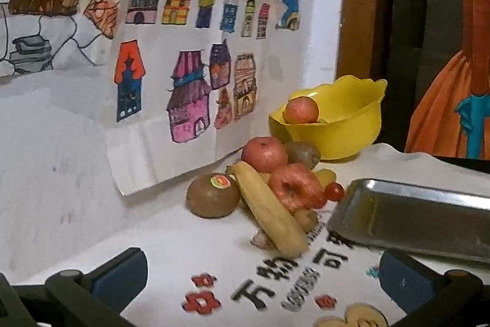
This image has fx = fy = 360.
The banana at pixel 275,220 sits 36.6 cm from the camera.
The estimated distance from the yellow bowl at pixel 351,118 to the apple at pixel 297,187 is 21.2 cm.
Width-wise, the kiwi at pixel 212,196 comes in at 6.3 cm.
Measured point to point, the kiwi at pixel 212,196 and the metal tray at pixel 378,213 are 22.3 cm apart.
